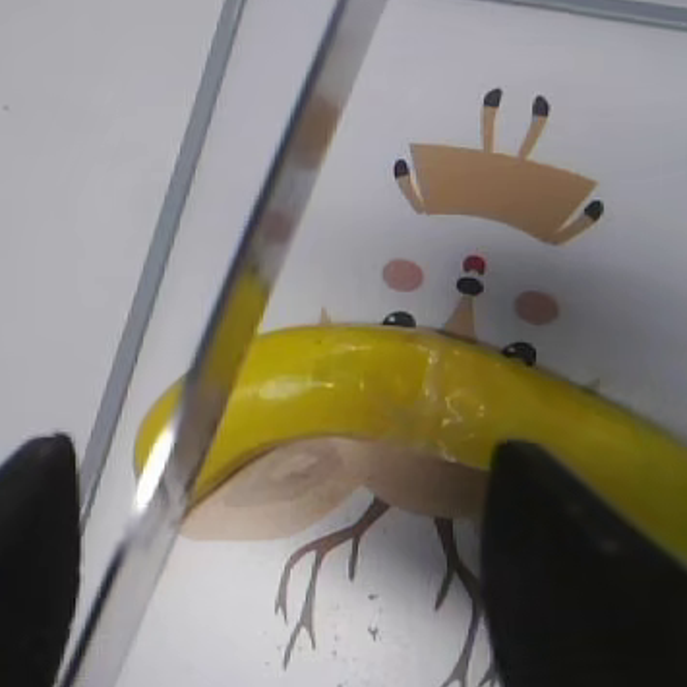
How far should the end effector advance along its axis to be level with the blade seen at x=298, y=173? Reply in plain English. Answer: 19.8 centimeters in the pointing direction.
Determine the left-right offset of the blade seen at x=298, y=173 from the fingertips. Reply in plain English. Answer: 0.8 centimeters to the right, approximately.
